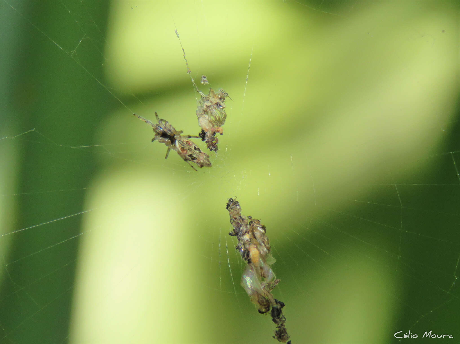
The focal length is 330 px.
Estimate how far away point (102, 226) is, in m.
0.041
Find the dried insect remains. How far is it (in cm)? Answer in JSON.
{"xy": [258, 266], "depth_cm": 3.2}
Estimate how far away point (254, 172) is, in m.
0.039
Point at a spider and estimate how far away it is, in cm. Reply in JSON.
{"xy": [177, 142], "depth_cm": 3.5}
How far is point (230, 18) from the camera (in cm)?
4.0
